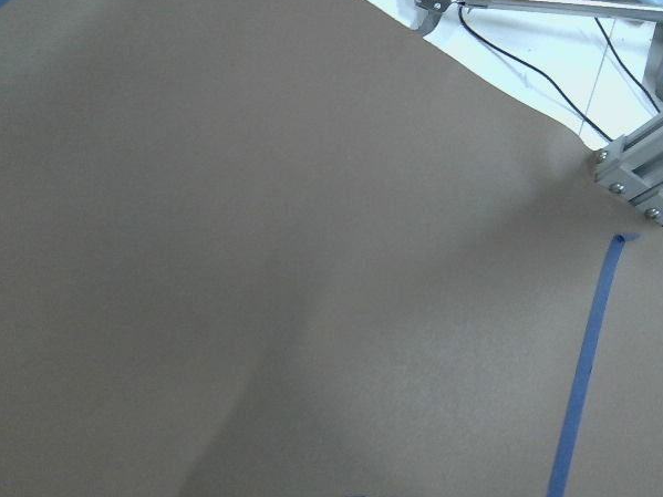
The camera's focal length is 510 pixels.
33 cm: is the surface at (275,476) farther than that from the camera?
no
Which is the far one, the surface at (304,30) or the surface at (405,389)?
the surface at (304,30)
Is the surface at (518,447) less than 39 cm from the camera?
yes
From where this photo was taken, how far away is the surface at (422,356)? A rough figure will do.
28 cm
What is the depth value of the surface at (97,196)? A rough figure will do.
26 cm
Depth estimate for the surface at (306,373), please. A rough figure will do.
25 cm
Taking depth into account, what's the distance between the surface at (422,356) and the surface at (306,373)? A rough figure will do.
7 cm
